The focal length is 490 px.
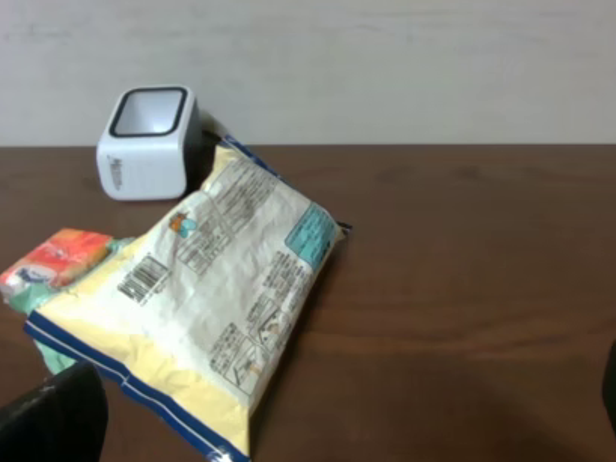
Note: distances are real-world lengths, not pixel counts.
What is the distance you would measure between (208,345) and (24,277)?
0.192 m

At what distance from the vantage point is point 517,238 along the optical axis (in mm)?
416

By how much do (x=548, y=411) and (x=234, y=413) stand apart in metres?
0.176

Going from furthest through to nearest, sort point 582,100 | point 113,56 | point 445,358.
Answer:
point 113,56, point 582,100, point 445,358

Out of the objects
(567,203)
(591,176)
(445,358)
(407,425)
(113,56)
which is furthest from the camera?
(113,56)

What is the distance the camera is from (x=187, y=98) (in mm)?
532

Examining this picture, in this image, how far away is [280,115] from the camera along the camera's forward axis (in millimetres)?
600

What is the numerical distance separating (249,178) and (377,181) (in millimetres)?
210

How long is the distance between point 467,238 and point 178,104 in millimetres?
330

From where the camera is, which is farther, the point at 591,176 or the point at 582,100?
the point at 582,100

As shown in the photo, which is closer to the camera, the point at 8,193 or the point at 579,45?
the point at 579,45

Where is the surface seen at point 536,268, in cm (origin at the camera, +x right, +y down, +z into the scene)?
(18.3, 3.0, 37.8)

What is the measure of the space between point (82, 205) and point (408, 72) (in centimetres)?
38.4

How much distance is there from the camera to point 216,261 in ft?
0.974

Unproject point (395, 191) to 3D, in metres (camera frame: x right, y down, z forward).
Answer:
(0.091, -0.040, 0.499)

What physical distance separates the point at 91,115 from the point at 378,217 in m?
0.405

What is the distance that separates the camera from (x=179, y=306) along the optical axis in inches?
10.54

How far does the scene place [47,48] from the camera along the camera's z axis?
1.950ft

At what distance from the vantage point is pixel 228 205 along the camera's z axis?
32.3 cm

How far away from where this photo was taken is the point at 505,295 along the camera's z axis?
35.6 centimetres

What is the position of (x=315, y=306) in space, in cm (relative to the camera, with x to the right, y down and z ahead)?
(0.6, 5.5, 36.4)

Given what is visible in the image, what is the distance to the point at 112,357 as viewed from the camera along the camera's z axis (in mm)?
253

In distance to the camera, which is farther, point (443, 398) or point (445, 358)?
point (445, 358)
